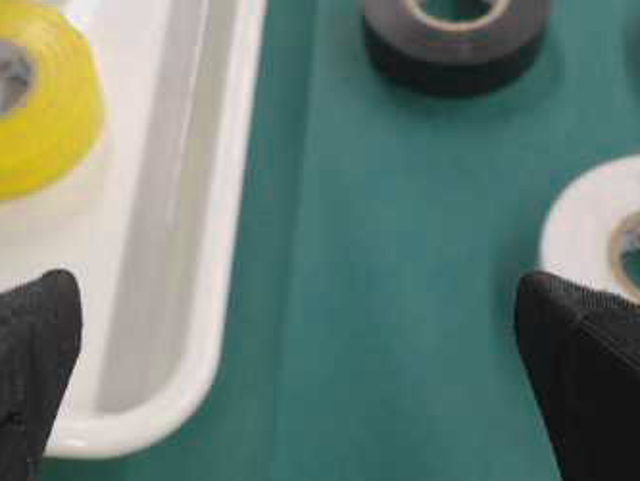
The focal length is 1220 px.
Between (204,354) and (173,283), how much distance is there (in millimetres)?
61

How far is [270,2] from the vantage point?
0.458m

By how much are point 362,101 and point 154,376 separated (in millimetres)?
127

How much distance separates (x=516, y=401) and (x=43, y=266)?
0.157m

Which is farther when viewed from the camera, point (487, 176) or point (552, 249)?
point (487, 176)

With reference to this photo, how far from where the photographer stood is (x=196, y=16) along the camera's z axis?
45.5cm

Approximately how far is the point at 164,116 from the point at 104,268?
0.064 m

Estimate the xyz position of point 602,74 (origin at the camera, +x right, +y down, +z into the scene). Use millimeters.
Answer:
(100, -59, 437)

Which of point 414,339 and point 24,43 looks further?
point 24,43

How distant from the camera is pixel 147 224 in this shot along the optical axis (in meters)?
0.407

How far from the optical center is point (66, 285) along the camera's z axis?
0.520 feet

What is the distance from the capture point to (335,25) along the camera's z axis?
451 mm

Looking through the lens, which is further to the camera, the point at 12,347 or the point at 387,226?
the point at 387,226

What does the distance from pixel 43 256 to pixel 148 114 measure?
6.6 cm

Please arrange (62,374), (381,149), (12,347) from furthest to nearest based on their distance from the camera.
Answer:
1. (381,149)
2. (62,374)
3. (12,347)

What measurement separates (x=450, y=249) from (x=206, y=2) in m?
0.137

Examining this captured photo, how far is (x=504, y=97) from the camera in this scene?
1.420ft

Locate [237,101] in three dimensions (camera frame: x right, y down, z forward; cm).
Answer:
(-2.6, -4.3, 38.2)

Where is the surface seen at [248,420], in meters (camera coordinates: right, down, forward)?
(-0.021, 0.054, 0.369)

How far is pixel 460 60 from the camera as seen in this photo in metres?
0.417

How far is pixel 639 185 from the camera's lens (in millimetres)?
390

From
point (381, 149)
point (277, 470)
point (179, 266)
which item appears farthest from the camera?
point (381, 149)

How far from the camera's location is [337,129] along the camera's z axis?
42.6 cm
